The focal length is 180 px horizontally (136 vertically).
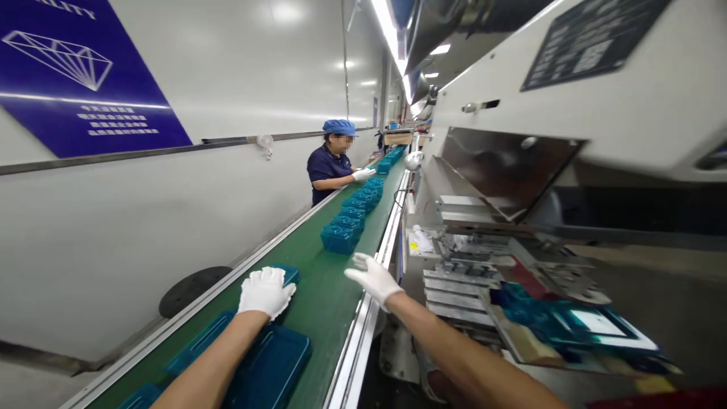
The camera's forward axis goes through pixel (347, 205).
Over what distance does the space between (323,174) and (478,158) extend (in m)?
0.942

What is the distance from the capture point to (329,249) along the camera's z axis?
0.603 meters

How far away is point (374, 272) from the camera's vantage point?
365mm

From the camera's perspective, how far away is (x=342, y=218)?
61.5 cm

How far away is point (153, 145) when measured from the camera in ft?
3.030

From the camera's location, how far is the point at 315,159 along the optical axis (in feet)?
3.839

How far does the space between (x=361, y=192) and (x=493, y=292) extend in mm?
648

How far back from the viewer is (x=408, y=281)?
587mm

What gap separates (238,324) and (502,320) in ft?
1.472

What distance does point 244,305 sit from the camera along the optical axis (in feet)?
1.153

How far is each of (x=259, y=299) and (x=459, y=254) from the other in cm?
52.1

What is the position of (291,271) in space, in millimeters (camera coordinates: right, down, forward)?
(-155, 241, 487)

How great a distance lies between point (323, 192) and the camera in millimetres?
1384

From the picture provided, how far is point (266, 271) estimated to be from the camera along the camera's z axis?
46.5 cm

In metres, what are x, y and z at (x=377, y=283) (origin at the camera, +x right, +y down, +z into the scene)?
(0.055, 0.194, 0.334)

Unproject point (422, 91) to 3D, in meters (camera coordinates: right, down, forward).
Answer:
(0.758, -1.540, 1.791)
